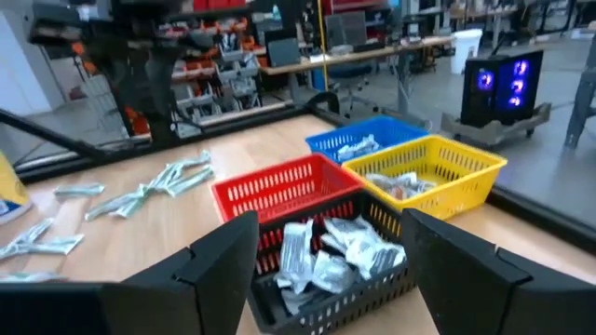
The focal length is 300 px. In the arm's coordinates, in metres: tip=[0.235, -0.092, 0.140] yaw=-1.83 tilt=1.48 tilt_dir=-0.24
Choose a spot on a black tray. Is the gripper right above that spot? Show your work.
Black tray: pixel (331, 313)
Spot straight below the gripper: below the image
Offset right in the image ≈ -0.005 m
Offset up in the image ≈ 0.062 m
Image right, in the arm's axes = (cos(yaw), sin(yaw)) = (cos(-1.83), sin(-1.83)) = (-0.256, -0.967)
Image up, in the arm's axes = (-sin(yaw), cos(yaw)) = (0.967, -0.256)
Move = offset right × image right + offset up × image up = -0.005 × (-0.256, -0.967) + 0.062 × (0.967, -0.256) = (0.061, -0.011) m
Target = tip + move = (0.235, -0.092) + (0.061, -0.011) = (0.296, -0.103) m
Length of the move = √(0.061² + (-0.011)²) = 0.062 m
Lined up (within 0.02 m)? 0.062 ≥ 0.02, so no
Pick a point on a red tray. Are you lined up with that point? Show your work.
Red tray: pixel (291, 186)
Spot straight below the gripper: below the image
Offset right in the image ≈ -0.042 m
Offset up in the image ≈ 0.271 m
Image right, in the arm's axes = (cos(yaw), sin(yaw)) = (cos(-1.83), sin(-1.83)) = (-0.256, -0.967)
Image up, in the arm's axes = (-sin(yaw), cos(yaw)) = (0.967, -0.256)
Move = offset right × image right + offset up × image up = -0.042 × (-0.256, -0.967) + 0.271 × (0.967, -0.256) = (0.273, -0.029) m
Target = tip + move = (0.235, -0.092) + (0.273, -0.029) = (0.508, -0.121) m
Length of the move = √(0.273² + (-0.029)²) = 0.275 m
Lined up (within 0.02 m)? 0.275 ≥ 0.02, so no
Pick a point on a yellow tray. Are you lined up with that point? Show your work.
Yellow tray: pixel (448, 163)
Spot straight below the gripper: below the image
Offset right in the image ≈ 0.169 m
Offset up in the image ≈ 0.272 m
Image right, in the arm's axes = (cos(yaw), sin(yaw)) = (cos(-1.83), sin(-1.83)) = (-0.256, -0.967)
Image up, in the arm's axes = (-sin(yaw), cos(yaw)) = (0.967, -0.256)
Move = offset right × image right + offset up × image up = 0.169 × (-0.256, -0.967) + 0.272 × (0.967, -0.256) = (0.220, -0.233) m
Target = tip + move = (0.235, -0.092) + (0.220, -0.233) = (0.455, -0.325) m
Length of the move = √(0.220² + (-0.233)²) = 0.320 m
Lined up (within 0.02 m)? 0.320 ≥ 0.02, so no
